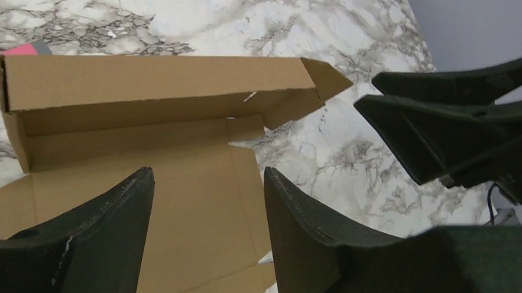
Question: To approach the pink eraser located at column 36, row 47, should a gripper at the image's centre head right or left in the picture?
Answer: Left.

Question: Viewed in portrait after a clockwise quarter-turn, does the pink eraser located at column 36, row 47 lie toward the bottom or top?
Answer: Top.

